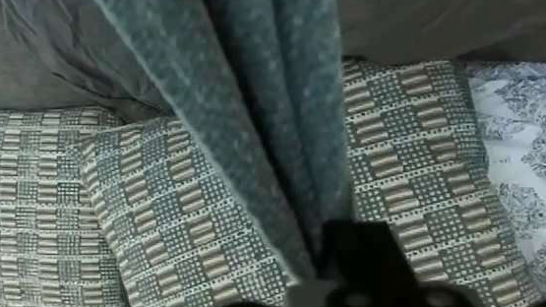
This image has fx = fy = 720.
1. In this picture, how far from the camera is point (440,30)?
71.3 centimeters
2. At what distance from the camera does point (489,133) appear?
83.7 centimeters
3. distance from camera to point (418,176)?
74.7 centimeters
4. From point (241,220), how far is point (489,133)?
30.1 centimeters
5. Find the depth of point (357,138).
76.2 centimeters
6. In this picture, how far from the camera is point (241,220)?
77.0 centimeters
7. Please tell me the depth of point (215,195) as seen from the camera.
78.4 centimeters
